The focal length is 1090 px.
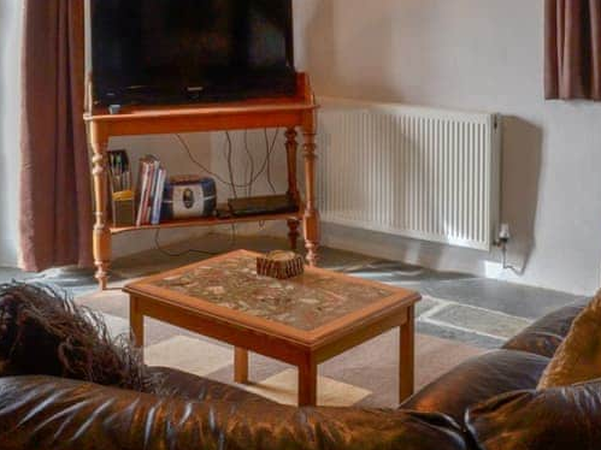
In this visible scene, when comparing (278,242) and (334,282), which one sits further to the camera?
(278,242)

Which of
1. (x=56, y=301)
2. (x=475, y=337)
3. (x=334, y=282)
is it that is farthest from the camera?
(x=475, y=337)

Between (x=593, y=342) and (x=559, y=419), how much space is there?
0.69 metres

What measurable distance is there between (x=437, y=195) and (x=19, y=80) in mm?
2047

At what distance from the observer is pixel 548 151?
4899 millimetres

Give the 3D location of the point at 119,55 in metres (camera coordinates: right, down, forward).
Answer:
(-0.83, -0.78, 4.96)

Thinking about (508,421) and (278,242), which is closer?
(508,421)

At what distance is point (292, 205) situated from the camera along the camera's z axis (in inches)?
209

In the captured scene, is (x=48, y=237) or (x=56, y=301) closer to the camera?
(x=56, y=301)

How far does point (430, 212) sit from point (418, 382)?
1568mm

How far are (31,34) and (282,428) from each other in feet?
12.7

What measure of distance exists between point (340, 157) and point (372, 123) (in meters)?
0.28

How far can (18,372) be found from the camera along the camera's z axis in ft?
5.72

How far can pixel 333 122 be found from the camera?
550cm

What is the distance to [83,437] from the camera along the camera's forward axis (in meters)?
1.37

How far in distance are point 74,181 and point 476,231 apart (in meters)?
1.90

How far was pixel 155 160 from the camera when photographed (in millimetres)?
5211

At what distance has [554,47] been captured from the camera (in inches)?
184

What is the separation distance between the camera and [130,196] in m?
5.07

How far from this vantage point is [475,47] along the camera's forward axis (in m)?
5.03

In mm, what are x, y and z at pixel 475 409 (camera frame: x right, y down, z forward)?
(228, 241, 1451)

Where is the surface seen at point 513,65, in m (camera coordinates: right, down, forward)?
(0.96, -0.72, 4.93)

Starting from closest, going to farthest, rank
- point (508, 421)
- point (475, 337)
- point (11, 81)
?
point (508, 421), point (475, 337), point (11, 81)
